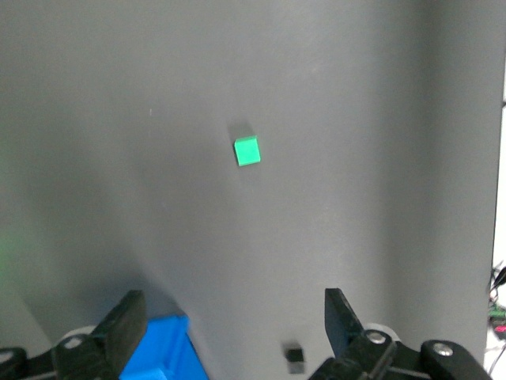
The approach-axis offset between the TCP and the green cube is 12.8in.
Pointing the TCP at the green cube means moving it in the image up.
